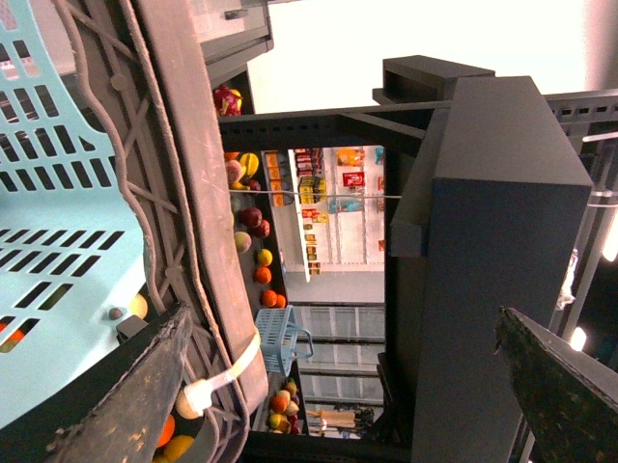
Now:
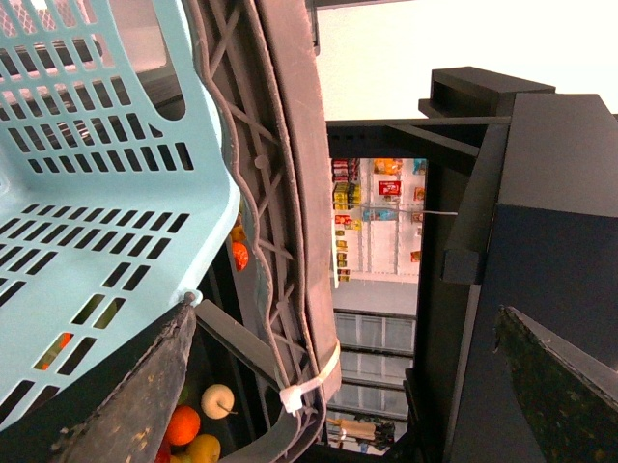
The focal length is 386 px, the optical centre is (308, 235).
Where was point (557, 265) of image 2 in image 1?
[492, 232]
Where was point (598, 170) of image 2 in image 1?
[526, 143]
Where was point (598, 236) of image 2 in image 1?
[525, 202]
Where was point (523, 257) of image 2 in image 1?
[462, 226]
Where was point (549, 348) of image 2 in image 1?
on the gripper
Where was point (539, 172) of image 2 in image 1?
[474, 147]
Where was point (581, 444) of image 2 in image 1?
on the gripper
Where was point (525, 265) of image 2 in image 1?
[464, 235]
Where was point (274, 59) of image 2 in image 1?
moved
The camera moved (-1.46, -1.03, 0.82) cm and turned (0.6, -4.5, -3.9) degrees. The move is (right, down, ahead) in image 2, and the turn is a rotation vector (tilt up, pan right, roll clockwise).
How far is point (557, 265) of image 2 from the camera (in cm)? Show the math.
Same point in image 1: (492, 232)
Lens distortion: small
Corrected for the turn = (492, 232) rotated by (-0.6, 4.5, 3.9) degrees = (530, 250)
Parallax in x = 530 - 557 = -27 px
Pixels from centre = 530 - 308 = 222 px
Depth = (focal length * move right - pixels from centre * move ahead) / parallax = (386 * (-1.46) - 222 * 0.82) / (-27) = (-563.56 - 182.04) / (-27) = -745.6 / (-27) = 27.6 cm
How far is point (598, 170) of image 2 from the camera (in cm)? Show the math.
Same point in image 1: (526, 143)
Lens distortion: small
Corrected for the turn = (526, 143) rotated by (-0.6, 4.5, 3.9) degrees = (573, 160)
Parallax in x = 573 - 598 = -25 px
Pixels from centre = 573 - 308 = 265 px
Depth = (focal length * move right - pixels from centre * move ahead) / parallax = (386 * (-1.46) - 265 * 0.82) / (-25) = (-563.56 - 217.3) / (-25) = -780.86 / (-25) = 31.2 cm
